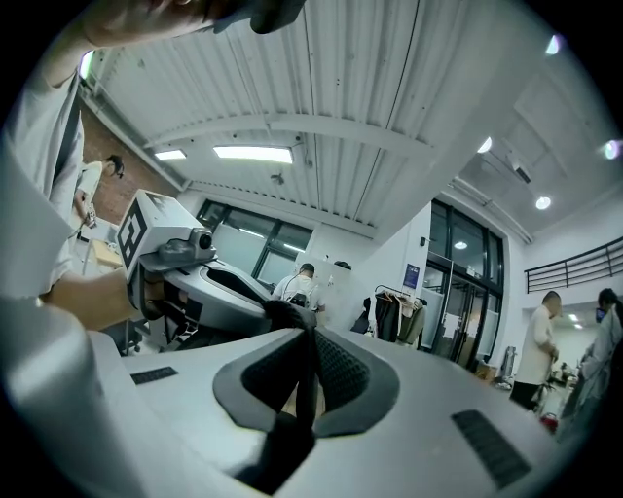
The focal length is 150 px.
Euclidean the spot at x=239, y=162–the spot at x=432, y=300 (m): 4.95
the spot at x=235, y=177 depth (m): 2.81
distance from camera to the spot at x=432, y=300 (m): 2.75
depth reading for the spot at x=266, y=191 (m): 2.99
